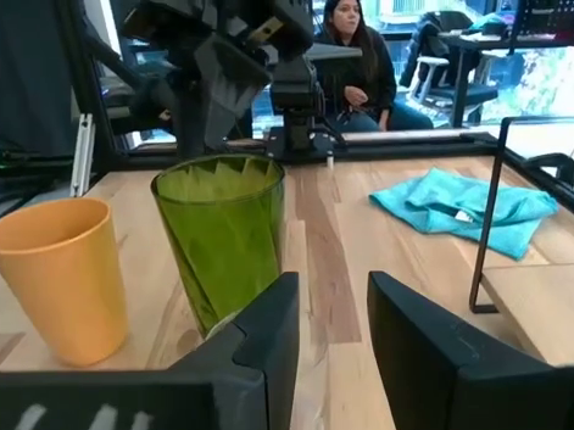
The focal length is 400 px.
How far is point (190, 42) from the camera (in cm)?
33.0
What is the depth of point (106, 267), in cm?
30.3
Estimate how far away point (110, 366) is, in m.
0.329
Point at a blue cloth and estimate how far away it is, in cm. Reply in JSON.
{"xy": [428, 200], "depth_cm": 55.3}
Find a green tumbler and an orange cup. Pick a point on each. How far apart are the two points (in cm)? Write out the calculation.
Green tumbler: pixel (235, 274), depth ≈ 26.4 cm
Orange cup: pixel (62, 255), depth ≈ 26.7 cm
Gap in the image plane ≈ 11.9 cm
Depth gap = 26.7 − 26.4 = 0.3 cm
Total distance = √(gap in the image plane² + depth gap²) = √(11.9² + 0.3²) = 11.9 cm
